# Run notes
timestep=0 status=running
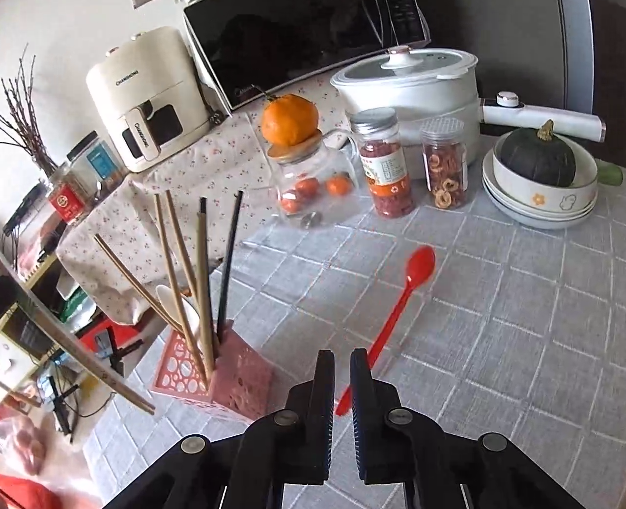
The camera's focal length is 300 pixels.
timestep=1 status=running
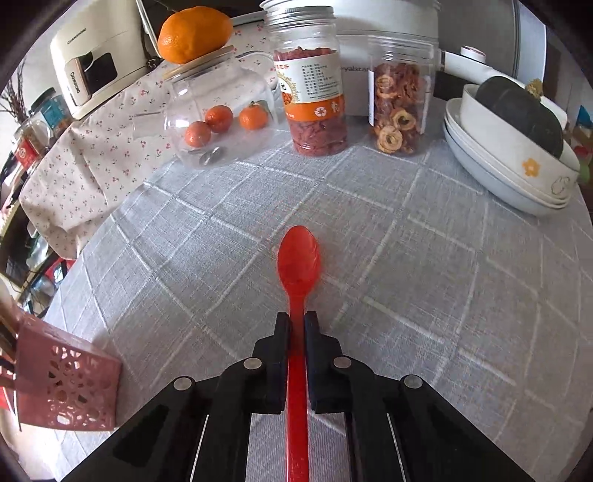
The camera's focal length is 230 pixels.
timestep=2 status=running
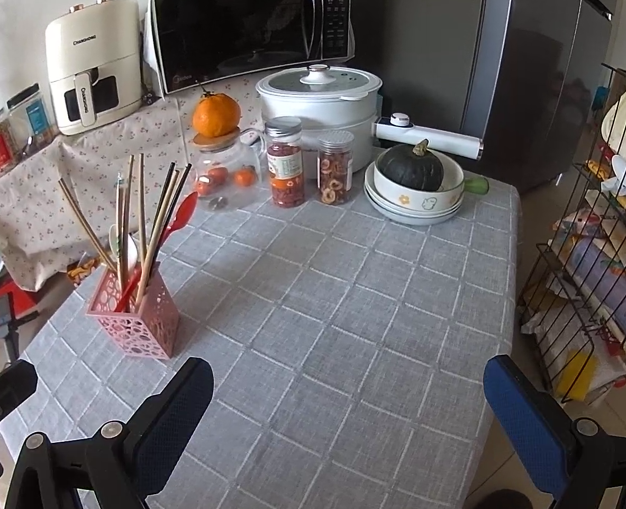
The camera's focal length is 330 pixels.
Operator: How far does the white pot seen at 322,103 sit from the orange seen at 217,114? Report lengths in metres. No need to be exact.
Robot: Approx. 0.17 m.
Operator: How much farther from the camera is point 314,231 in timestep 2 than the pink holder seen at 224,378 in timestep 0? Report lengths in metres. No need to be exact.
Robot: 0.28 m.
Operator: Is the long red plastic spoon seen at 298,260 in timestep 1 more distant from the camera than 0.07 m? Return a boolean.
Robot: True
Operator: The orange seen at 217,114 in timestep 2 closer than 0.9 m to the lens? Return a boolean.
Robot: True
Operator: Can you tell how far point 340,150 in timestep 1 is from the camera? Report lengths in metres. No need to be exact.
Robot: Approx. 0.20 m.
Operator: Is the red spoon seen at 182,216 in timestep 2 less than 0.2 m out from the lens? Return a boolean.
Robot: False
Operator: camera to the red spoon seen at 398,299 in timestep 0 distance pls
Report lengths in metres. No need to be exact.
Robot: Approx. 0.32 m.
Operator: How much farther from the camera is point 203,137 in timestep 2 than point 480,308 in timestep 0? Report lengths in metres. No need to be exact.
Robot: 0.23 m.
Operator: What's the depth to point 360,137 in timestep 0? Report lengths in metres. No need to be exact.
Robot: Approx. 0.34 m.
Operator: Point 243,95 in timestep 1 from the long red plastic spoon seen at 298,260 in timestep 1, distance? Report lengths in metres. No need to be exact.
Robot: Approx. 0.21 m.
